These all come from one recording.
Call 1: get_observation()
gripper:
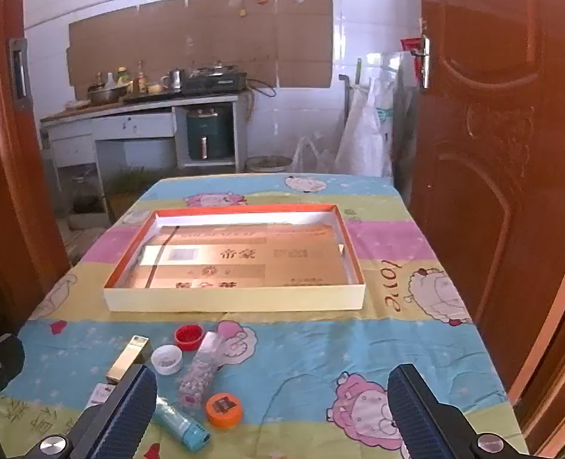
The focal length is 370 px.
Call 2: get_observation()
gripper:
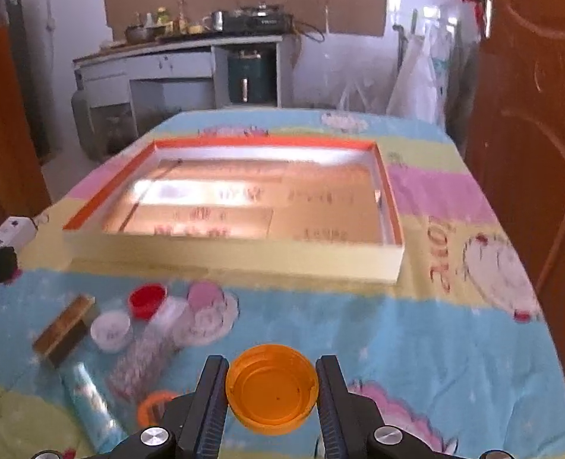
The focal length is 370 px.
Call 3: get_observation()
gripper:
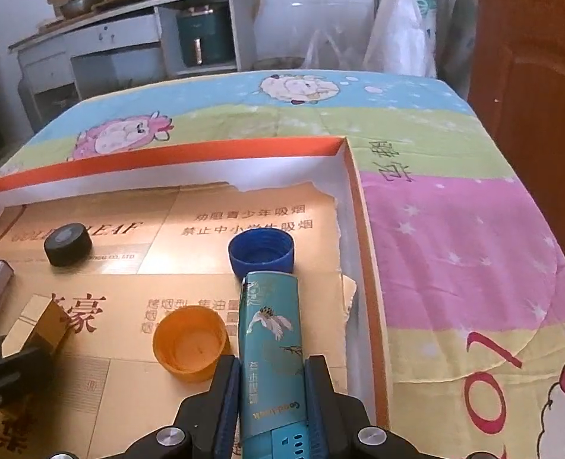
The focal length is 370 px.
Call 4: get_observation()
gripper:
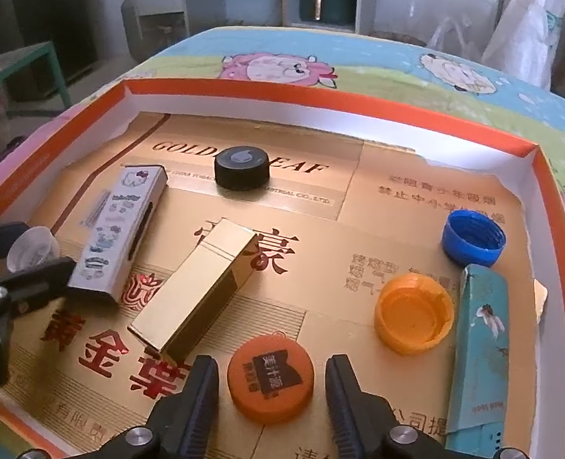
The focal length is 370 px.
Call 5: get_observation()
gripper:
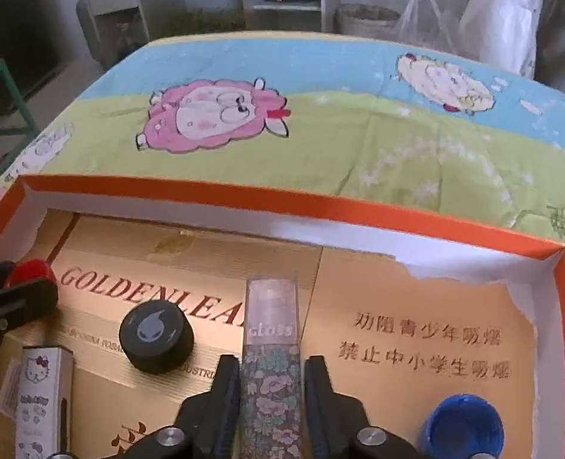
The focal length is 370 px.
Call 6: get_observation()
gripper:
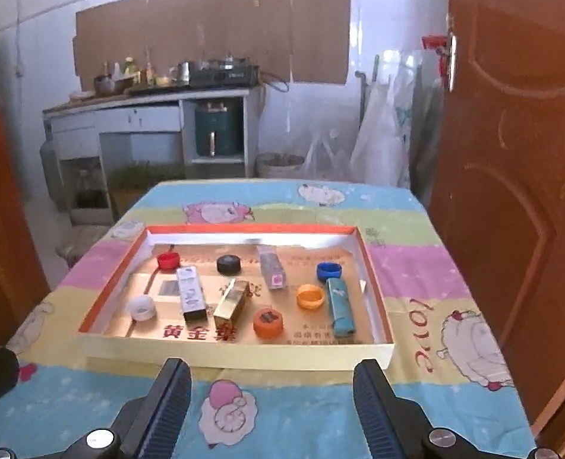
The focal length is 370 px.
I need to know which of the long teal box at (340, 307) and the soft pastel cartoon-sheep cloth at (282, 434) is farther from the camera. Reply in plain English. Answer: In this photo, of the long teal box at (340, 307) and the soft pastel cartoon-sheep cloth at (282, 434), the more distant one is the long teal box.
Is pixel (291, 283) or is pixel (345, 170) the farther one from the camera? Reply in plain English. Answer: Of the pair pixel (291, 283) and pixel (345, 170), the one farther out is pixel (345, 170).
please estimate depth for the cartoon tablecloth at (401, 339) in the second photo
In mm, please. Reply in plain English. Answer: The distance from the camera to the cartoon tablecloth at (401, 339) in the second photo is 228 mm.
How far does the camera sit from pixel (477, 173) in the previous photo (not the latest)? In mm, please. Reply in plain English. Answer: By my estimate, pixel (477, 173) in the previous photo (not the latest) is 205 mm from the camera.
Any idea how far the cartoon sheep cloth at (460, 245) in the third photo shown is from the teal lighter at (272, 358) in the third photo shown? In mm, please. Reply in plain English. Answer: Measured in 3D, the distance from the cartoon sheep cloth at (460, 245) in the third photo shown to the teal lighter at (272, 358) in the third photo shown is 133 mm.
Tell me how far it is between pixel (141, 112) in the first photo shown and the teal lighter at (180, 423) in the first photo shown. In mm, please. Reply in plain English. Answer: The 3D distance between pixel (141, 112) in the first photo shown and the teal lighter at (180, 423) in the first photo shown comes to 1830 mm.
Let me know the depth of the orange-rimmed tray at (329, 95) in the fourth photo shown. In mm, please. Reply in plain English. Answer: Measured from the camera, the orange-rimmed tray at (329, 95) in the fourth photo shown is 216 mm away.
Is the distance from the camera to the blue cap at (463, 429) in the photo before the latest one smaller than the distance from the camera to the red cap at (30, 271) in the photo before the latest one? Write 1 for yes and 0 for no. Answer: 1
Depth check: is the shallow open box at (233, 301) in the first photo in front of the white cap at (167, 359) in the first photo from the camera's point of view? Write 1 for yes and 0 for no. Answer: 0
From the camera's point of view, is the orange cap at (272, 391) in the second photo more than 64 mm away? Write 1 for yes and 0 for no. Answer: 1
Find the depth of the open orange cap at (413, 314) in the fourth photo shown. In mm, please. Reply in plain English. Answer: The z-distance from the camera to the open orange cap at (413, 314) in the fourth photo shown is 131 mm.
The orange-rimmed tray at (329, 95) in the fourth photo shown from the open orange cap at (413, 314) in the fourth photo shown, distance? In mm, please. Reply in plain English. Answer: Between the orange-rimmed tray at (329, 95) in the fourth photo shown and the open orange cap at (413, 314) in the fourth photo shown, the distance is 145 mm.
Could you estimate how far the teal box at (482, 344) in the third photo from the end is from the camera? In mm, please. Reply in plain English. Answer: From the lens, the teal box at (482, 344) in the third photo from the end is about 115 mm away.
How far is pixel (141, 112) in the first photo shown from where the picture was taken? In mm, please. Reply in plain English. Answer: The camera's distance to pixel (141, 112) in the first photo shown comes out to 1770 mm.
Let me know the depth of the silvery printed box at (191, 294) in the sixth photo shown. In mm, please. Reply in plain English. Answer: Looking through the camera, the silvery printed box at (191, 294) in the sixth photo shown is about 383 mm away.
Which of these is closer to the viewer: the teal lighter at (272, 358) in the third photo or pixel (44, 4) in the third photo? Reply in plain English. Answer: Between the teal lighter at (272, 358) in the third photo and pixel (44, 4) in the third photo, the lens is nearest to the teal lighter at (272, 358) in the third photo.
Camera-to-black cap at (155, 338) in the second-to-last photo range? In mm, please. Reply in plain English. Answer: The black cap at (155, 338) in the second-to-last photo has a depth from the camera of 129 mm.
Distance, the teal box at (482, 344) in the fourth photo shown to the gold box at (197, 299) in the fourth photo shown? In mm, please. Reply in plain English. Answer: Measured point to point, the teal box at (482, 344) in the fourth photo shown and the gold box at (197, 299) in the fourth photo shown are 105 mm apart.
